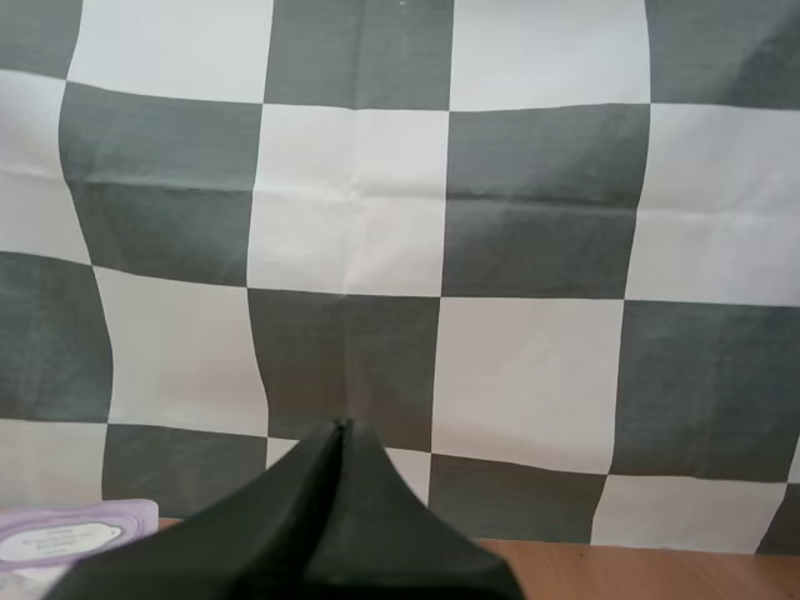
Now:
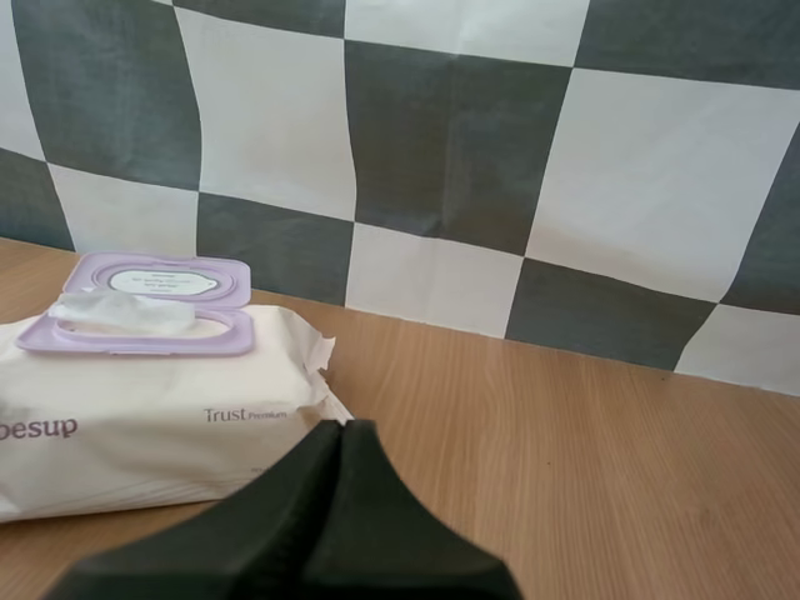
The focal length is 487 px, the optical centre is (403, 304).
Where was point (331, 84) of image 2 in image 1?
[238, 322]
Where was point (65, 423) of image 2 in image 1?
out of view
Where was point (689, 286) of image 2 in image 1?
[579, 463]
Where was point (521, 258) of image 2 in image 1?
[429, 454]
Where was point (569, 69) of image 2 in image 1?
[438, 298]
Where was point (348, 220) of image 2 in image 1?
[261, 436]
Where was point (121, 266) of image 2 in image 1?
[11, 529]
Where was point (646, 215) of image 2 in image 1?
[527, 406]
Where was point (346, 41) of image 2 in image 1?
[249, 289]
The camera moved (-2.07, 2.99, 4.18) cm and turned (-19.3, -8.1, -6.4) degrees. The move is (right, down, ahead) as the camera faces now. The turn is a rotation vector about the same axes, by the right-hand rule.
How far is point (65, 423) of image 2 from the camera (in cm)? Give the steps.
In image 1: out of view, so can't triangulate
Depth by eye: about 22.0 cm
